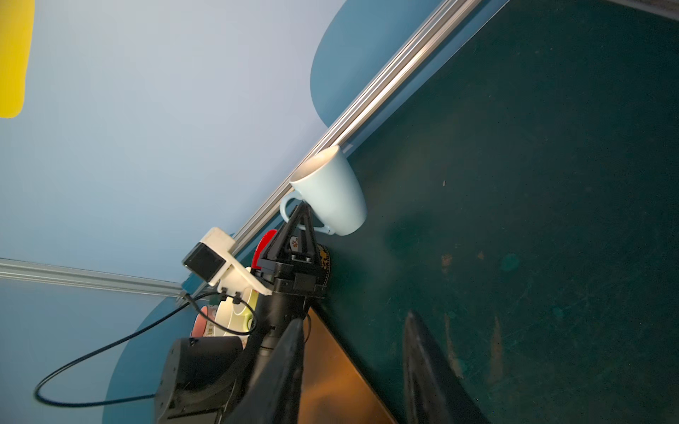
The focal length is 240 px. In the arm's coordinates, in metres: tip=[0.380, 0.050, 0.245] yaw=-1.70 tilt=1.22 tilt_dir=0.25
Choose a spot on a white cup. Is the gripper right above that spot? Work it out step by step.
White cup: pixel (324, 181)
Going straight down, the gripper lands at: (511, 347)
Gap right in the image ≈ -0.102 m
Gap up in the image ≈ 0.161 m
Image right, in the arm's axes = (cos(yaw), sin(yaw)) = (cos(-1.70), sin(-1.70)) = (-0.129, -0.992)
Image up, in the arm's axes = (-sin(yaw), cos(yaw)) = (0.992, -0.129)
Move = gap right × image right + gap up × image up = -0.102 × (-0.129, -0.992) + 0.161 × (0.992, -0.129) = (0.173, 0.080) m
Target = tip + move = (0.380, 0.050) + (0.173, 0.080) = (0.553, 0.130) m
Length of the move = √(0.173² + 0.080²) = 0.191 m
Lined up (within 0.02 m)? 0.191 ≥ 0.02, so no
